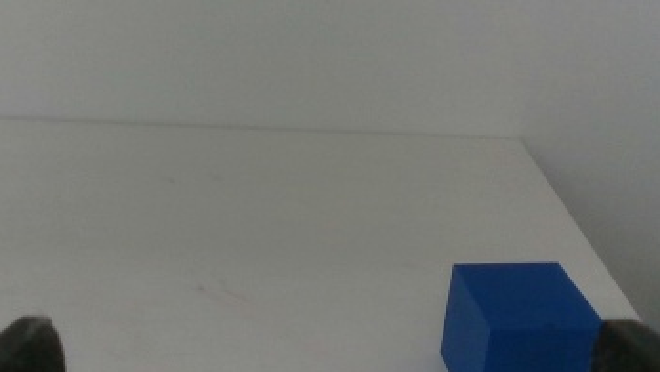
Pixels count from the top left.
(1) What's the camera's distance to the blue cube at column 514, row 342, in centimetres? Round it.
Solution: It's about 36 cm away.
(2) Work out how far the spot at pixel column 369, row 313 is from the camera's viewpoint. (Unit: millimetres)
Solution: Its depth is about 456 mm.
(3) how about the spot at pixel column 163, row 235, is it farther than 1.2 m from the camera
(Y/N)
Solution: N.
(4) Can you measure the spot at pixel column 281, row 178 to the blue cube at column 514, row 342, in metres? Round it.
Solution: 0.26 m or so.
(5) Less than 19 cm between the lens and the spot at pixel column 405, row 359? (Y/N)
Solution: N.
